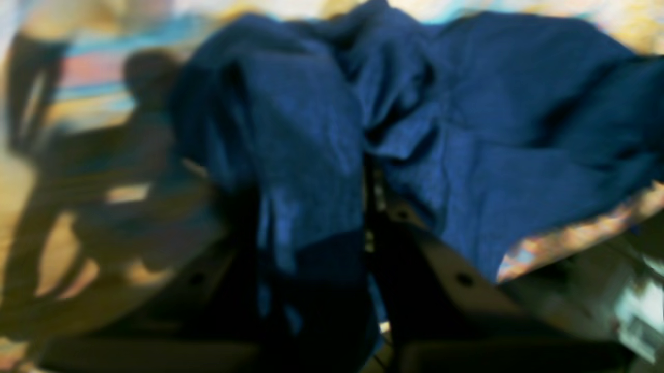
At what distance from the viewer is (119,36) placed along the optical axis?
73mm

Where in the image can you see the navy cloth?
(321, 156)

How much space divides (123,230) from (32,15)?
0.200ft

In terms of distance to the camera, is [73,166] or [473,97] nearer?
[73,166]

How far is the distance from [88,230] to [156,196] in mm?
22

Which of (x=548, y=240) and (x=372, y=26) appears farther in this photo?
(x=548, y=240)

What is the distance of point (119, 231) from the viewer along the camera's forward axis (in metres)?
0.091

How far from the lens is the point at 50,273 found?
0.087 metres

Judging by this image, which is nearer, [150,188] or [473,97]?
[150,188]

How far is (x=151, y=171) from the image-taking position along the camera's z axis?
3.48 inches

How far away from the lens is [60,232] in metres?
0.084

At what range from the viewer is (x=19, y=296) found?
85 mm

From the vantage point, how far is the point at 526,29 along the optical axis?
4.96 inches

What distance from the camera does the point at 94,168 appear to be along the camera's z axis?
81mm

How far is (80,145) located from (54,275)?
0.146 ft

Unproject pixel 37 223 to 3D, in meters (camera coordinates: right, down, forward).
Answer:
(-0.087, 0.010, 0.080)

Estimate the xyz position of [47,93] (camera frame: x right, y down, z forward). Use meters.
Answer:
(-0.074, -0.025, 0.070)

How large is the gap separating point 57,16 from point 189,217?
0.207 feet
